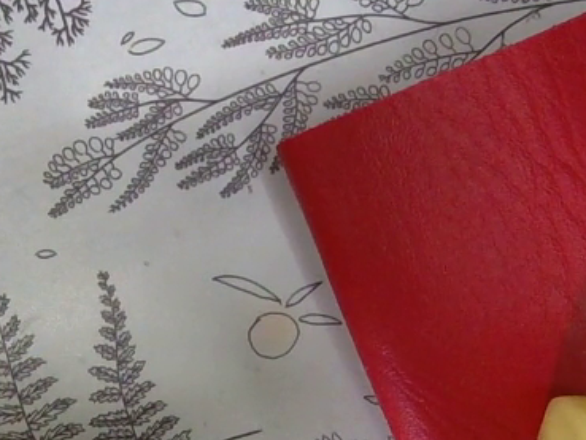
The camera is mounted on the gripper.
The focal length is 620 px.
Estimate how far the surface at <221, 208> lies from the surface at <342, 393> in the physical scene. About 37 mm
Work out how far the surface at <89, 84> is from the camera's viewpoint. About 103 mm
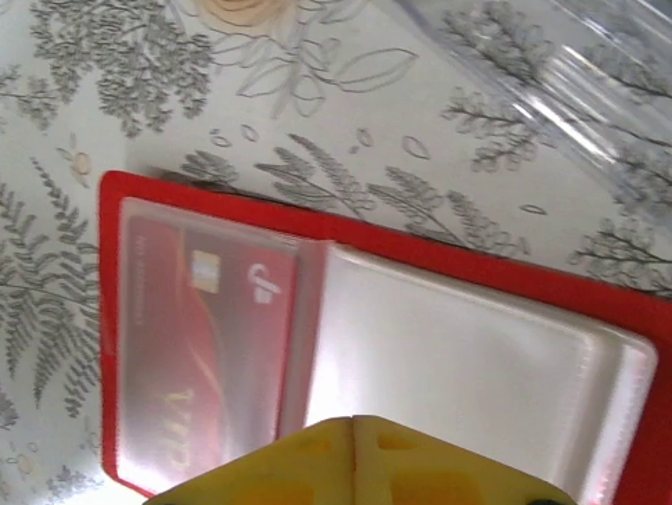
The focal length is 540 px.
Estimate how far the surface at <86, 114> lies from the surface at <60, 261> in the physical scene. About 57 mm
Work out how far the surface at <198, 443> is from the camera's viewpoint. About 162 mm
